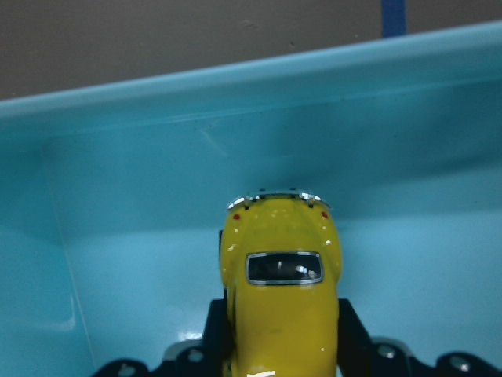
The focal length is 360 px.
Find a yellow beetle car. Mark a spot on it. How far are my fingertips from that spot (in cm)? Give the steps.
Where the fingertips would meet: pixel (280, 322), depth ~ 16.0 cm
Yellow beetle car: pixel (281, 254), depth ~ 13.4 cm
Ahead = object depth - fingertip depth = 13.4 - 16.0 = -2.6 cm
Right of the fingertips ~ -0.1 cm
Down from the fingertips ~ -3.5 cm
Distance = sqrt(ahead**2 + right**2 + down**2) = sqrt((-2.6)**2 + (-0.1)**2 + (-3.5)**2) = 4.4 cm
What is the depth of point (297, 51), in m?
0.169
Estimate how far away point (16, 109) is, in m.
0.110
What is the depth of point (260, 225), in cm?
14.4
